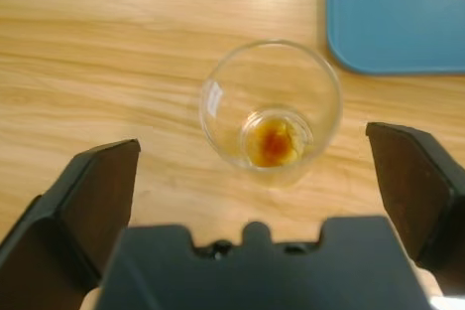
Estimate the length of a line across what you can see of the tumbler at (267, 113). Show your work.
Actual size: about 11.0 cm
Edge pixels: (241, 166), (300, 46)
Size in pixels = sqrt((300 - 241)^2 + (166 - 46)^2) = 134 px
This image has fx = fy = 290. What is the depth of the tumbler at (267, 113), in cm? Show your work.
Depth = focal length * actual size / size in pixels = 290 * 11.0 / 134 = 23.8 cm
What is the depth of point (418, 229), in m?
0.084
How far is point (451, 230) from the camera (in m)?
0.074
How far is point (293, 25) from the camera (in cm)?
25.1
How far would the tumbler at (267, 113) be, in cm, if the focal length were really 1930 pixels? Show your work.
Depth = focal length * actual size / size in pixels = 1930 * 11.0 / 134 = 158.4 cm
